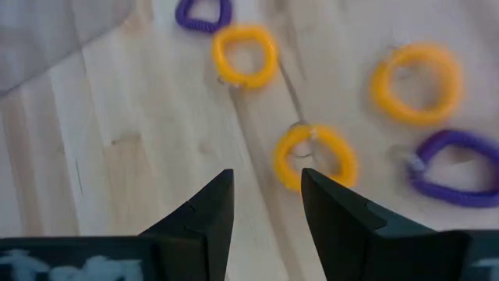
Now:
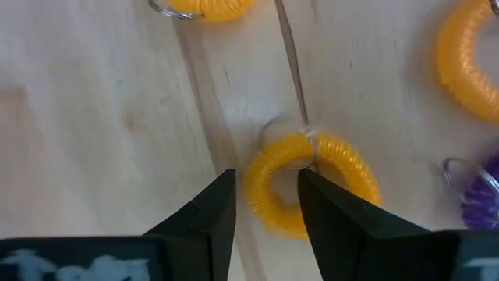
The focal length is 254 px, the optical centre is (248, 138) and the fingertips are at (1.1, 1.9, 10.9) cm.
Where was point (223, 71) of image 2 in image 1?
[257, 113]
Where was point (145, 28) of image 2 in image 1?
[213, 95]
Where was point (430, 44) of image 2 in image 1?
[368, 84]
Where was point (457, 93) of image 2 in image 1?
[386, 106]
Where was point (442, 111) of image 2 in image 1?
[382, 118]
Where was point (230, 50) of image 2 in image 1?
[260, 102]
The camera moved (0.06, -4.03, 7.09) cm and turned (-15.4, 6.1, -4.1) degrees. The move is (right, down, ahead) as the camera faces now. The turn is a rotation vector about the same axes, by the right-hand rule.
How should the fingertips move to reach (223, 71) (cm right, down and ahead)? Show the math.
Match in image 1: (257, 113)
Lens distortion: small
Corrected for the turn = (257, 113) rotated by (15.4, -6.1, 4.1) degrees = (234, 40)
Parallax in y = 40 - 71 = -31 px
Pixels from centre = 40 - 138 = -98 px
Depth = (focal length * move down - pixels from centre * move ahead) / parallax = (254 * (-4.03) - (-98) * 7.09) / (-31) = (-1023.62 - (-694.82)) / (-31) = -328.8 / (-31) = 10.6 cm
Right of the camera = (x - centre x) * depth / focal length = (223 - 248) * 10.6 / 254 = -1.0 cm
Down from the camera = (y - centre y) * depth / focal length = (71 - 138) * 10.6 / 254 = -2.8 cm
From the fingertips = (right, down, depth) - fingertips = (-1.0, -2.8, 10.6) - (1.1, 1.9, 10.9) = (-2.1, -4.7, -0.3) cm
Between the fingers? no
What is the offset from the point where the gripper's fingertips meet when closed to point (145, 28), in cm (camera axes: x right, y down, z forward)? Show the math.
Match in image 1: (213, 95)
Lens distortion: small
Corrected for the turn = (213, 95) rotated by (15.4, -6.1, 4.1) degrees = (186, 14)
Parallax in x = 186 - 145 = 41 px
Pixels from centre = 186 - 248 = -62 px
Depth = (focal length * move right - pixels from centre * move ahead) / parallax = (254 * 0.06 - (-62) * 7.09) / 41 = (15.24 - (-439.58)) / 41 = 454.82 / 41 = 11.1 cm
Right of the camera = (x - centre x) * depth / focal length = (145 - 248) * 11.1 / 254 = -4.5 cm
Down from the camera = (y - centre y) * depth / focal length = (28 - 138) * 11.1 / 254 = -4.8 cm
From the fingertips = (right, down, depth) - fingertips = (-4.5, -4.8, 11.1) - (1.1, 1.9, 10.9) = (-5.6, -6.7, 0.2) cm
Between the fingers? no
